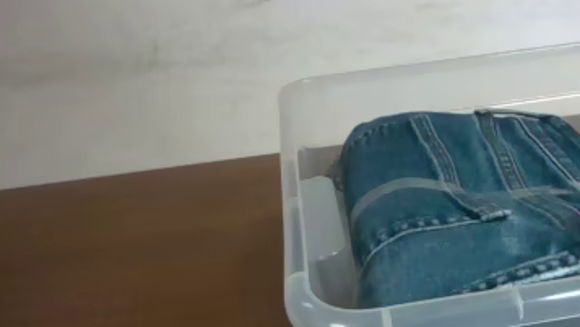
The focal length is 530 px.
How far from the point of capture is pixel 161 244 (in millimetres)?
494

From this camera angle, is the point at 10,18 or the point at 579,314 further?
the point at 10,18

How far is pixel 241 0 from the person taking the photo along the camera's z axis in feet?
1.906

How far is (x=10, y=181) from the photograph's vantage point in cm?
68.0

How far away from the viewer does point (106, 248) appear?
0.505 metres

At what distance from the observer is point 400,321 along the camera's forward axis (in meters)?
0.160

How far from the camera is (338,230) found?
0.265 metres

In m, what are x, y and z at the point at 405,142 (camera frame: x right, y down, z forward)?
(0.073, -0.013, 0.330)

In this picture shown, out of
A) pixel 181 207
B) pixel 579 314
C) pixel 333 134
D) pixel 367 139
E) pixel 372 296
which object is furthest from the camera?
pixel 181 207

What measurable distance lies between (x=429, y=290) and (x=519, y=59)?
0.836 feet

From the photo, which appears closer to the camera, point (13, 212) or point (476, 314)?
point (476, 314)

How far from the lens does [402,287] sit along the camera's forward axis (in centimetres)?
21.5

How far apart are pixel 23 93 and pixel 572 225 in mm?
600

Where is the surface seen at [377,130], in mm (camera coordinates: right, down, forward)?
(61, -22, 363)

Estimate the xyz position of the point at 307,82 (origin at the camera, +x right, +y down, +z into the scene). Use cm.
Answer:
(1.4, -5.8, 38.6)

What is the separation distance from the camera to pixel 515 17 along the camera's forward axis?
57.1 centimetres

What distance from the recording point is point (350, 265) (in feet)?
0.840

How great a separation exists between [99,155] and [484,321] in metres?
0.581

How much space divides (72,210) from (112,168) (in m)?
0.090

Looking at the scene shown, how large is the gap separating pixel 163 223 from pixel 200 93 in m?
0.168

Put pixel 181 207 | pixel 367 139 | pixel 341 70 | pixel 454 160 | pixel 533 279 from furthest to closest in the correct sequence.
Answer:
1. pixel 341 70
2. pixel 181 207
3. pixel 367 139
4. pixel 454 160
5. pixel 533 279

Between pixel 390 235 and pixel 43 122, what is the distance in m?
0.523

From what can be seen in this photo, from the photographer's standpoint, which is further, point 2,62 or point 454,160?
point 2,62
